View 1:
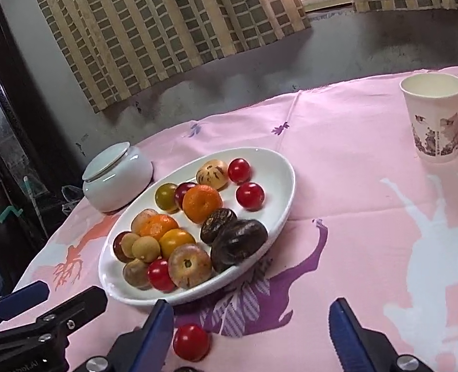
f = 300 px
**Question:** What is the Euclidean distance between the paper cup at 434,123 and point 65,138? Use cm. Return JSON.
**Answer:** {"result_cm": 164.3}

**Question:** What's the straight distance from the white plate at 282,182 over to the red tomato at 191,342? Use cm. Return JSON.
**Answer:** {"result_cm": 19.5}

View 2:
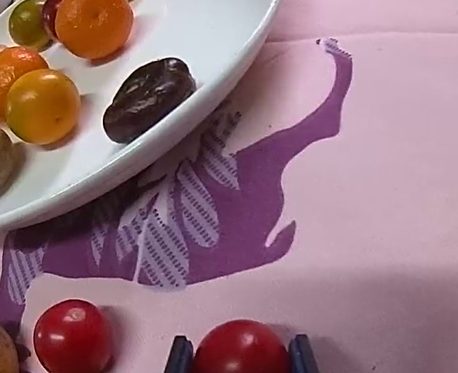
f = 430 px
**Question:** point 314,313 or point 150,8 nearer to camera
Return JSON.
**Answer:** {"result": "point 314,313"}

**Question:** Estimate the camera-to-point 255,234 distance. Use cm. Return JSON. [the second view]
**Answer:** {"result_cm": 15.4}

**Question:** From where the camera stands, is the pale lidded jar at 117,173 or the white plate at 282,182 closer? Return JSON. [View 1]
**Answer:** {"result": "white plate"}

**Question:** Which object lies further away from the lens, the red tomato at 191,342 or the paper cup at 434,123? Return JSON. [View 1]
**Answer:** {"result": "paper cup"}

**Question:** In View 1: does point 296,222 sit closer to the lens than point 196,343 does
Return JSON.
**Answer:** {"result": false}

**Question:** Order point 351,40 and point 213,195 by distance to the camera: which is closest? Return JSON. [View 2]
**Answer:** {"result": "point 213,195"}

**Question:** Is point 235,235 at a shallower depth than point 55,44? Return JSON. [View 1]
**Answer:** {"result": true}

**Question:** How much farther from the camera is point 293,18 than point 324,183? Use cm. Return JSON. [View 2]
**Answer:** {"result_cm": 6.2}

